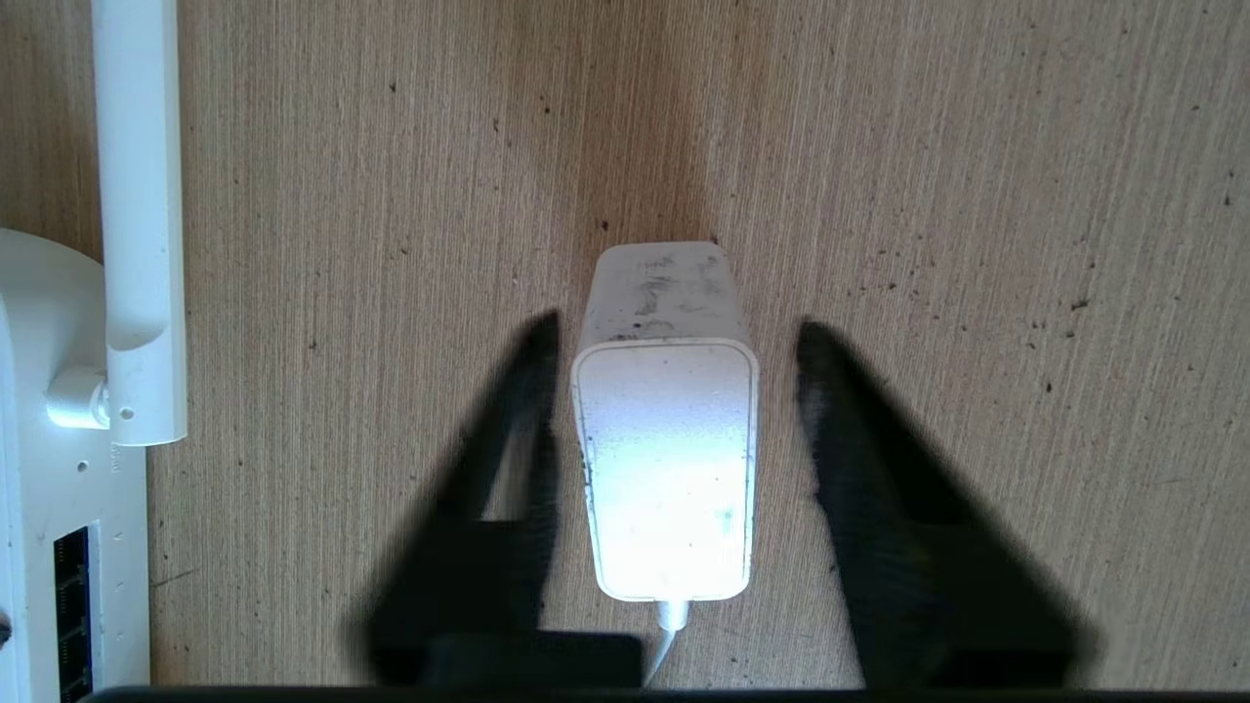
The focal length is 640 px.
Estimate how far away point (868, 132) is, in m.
0.139
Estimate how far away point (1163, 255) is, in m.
0.141
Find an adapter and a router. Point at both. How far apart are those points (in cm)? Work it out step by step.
Adapter: pixel (670, 458), depth ~ 9.8 cm
Router: pixel (60, 487), depth ~ 14.0 cm
Gap in the image plane ~ 13.3 cm
Depth gap = 14.0 - 9.8 = 4.2 cm
Distance = sqrt(gap in the image plane**2 + depth gap**2) = sqrt(13.3**2 + 4.2**2) = 13.9 cm
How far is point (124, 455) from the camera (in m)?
0.154
